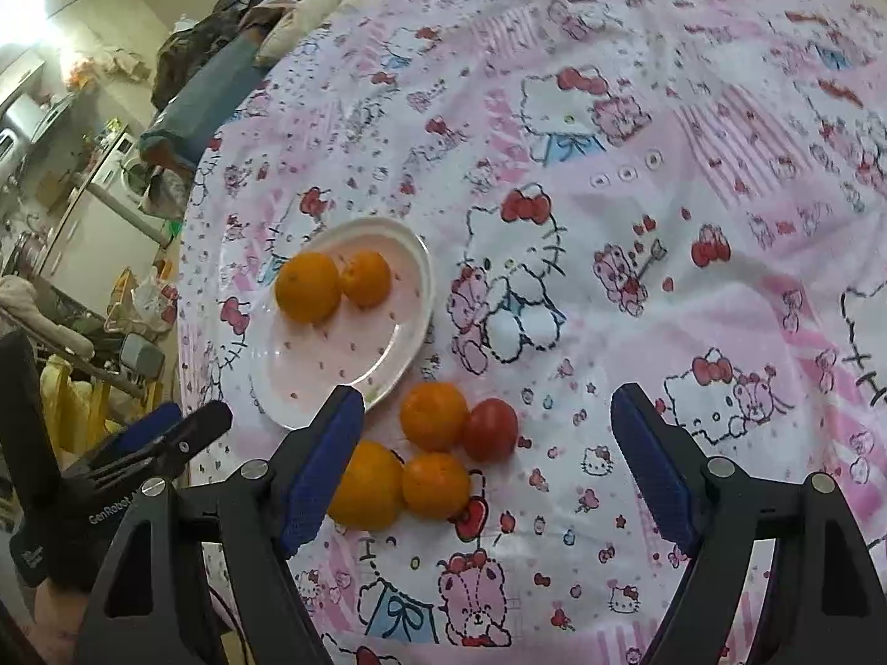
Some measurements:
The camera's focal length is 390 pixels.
(1) Which of the plate and the pink cartoon-print cloth is the camera farther from?
Solution: plate
(2) What gripper opening do I need for the red tomato? (in mm) Roughly is fine. Number only.
Solution: 31
(3) depth of the red tomato
(in mm) Roughly is fine. Number only.
Solution: 210
(4) What's the straight distance from the red tomato located at [490, 427] over to the plate located at [360, 347]? (in mm) Roughly is fine. Number only.
Solution: 143
